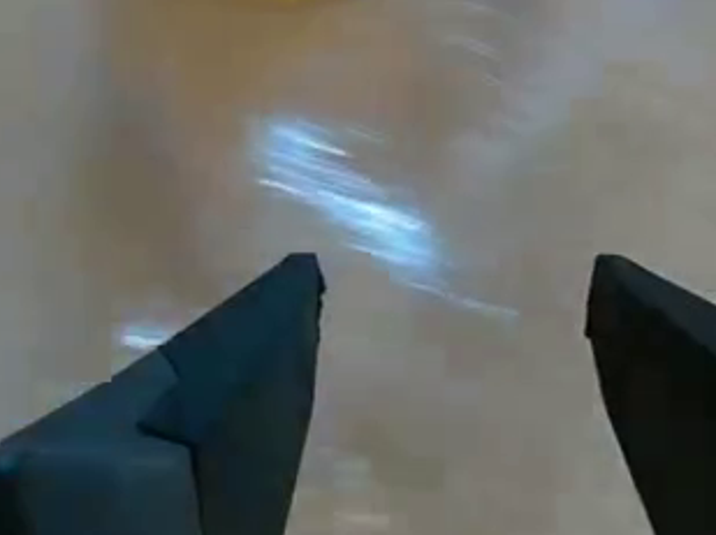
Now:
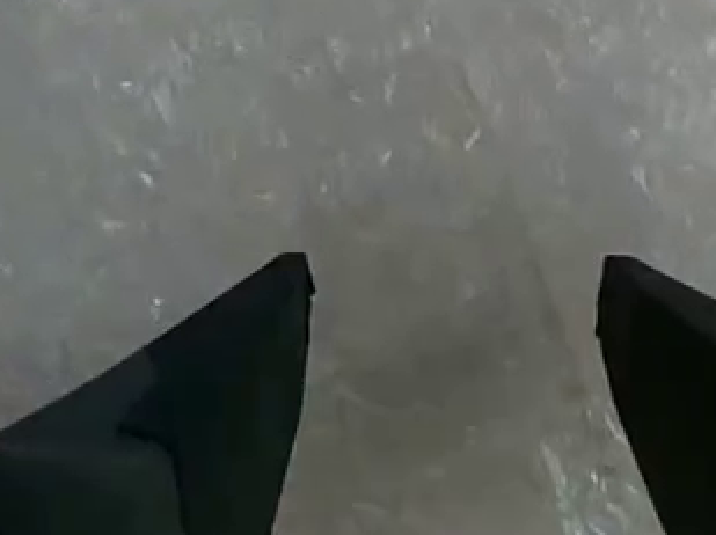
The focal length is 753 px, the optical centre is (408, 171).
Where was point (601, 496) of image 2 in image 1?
out of view
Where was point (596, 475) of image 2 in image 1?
out of view
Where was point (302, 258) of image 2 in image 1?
on the gripper
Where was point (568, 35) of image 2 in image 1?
out of view
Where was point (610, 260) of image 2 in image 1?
on the gripper
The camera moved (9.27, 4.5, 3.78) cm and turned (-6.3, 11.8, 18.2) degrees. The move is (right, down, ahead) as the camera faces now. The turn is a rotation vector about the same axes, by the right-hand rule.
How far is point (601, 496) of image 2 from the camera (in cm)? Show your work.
Match in image 1: out of view, so can't triangulate
Estimated depth ≈ 11.3 cm
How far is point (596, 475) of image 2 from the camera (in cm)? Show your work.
Match in image 1: out of view, so can't triangulate
Estimated depth ≈ 11.3 cm
